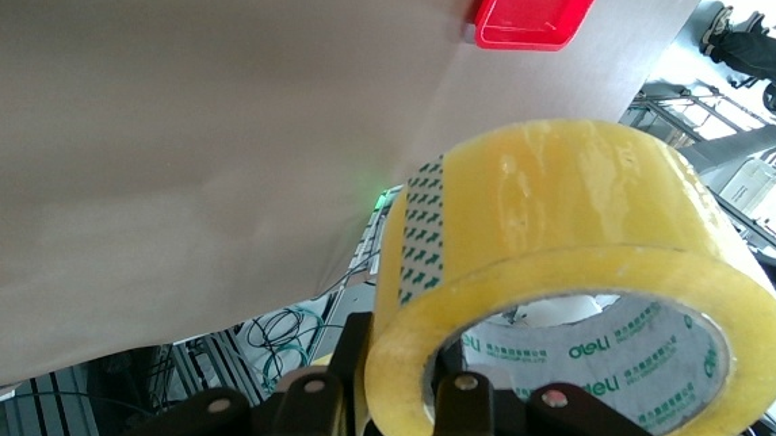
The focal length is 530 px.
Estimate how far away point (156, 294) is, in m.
0.736
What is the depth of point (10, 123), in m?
0.476
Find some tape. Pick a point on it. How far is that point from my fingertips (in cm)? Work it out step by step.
Where the fingertips would meet: at (404, 342), depth ≈ 16.4 cm
Tape: at (564, 247), depth ≈ 11.1 cm
Forward = object depth - fingertip depth = 11.1 - 16.4 = -5.3 cm
Right of the fingertips ≈ 3.7 cm
Down from the fingertips ≈ -4.0 cm
Straight-line distance = √(forward² + right² + down²) = √((-5.3)² + 3.7² + (-4.0)²) = 7.6 cm
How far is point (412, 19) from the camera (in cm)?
71.6
